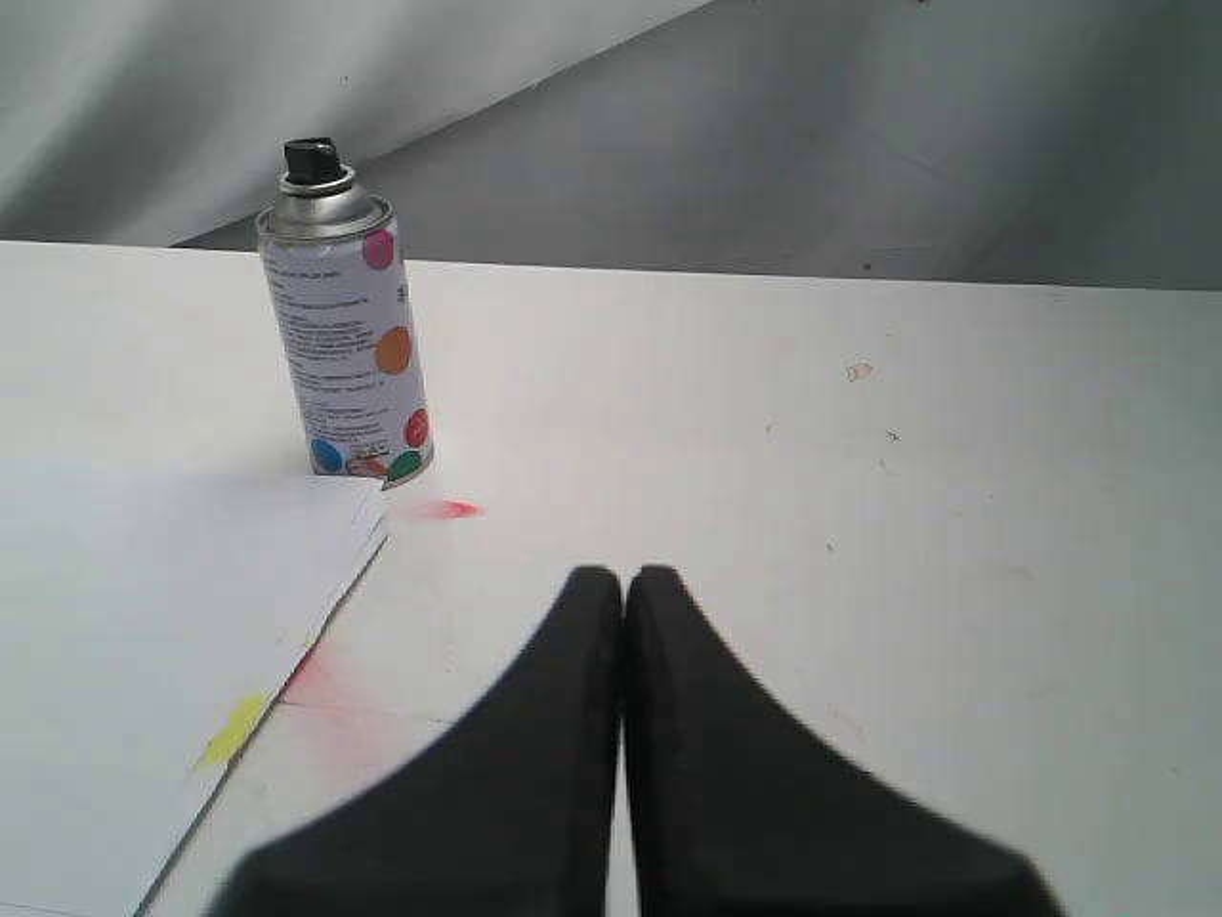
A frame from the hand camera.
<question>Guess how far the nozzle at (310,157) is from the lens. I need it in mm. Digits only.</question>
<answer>395</answer>
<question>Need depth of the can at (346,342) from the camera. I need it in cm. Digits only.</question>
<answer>42.2</answer>
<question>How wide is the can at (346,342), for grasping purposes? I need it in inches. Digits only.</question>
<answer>2.3</answer>
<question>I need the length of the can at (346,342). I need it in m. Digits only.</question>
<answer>0.161</answer>
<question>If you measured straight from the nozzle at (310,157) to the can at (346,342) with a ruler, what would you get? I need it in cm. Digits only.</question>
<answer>8.0</answer>
